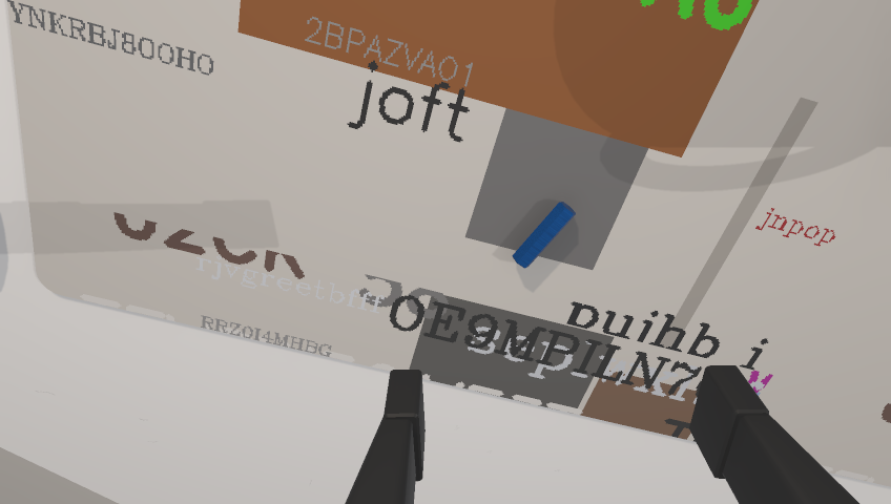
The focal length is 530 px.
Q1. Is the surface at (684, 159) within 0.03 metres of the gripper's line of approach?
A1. no

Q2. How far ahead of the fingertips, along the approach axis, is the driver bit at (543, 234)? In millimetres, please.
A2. 95 millimetres

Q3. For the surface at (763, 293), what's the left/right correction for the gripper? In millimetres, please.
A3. right 109 millimetres

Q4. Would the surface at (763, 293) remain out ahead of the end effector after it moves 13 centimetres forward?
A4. no

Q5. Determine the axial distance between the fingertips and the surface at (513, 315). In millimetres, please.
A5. 102 millimetres

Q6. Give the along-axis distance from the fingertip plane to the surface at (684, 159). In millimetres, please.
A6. 102 millimetres

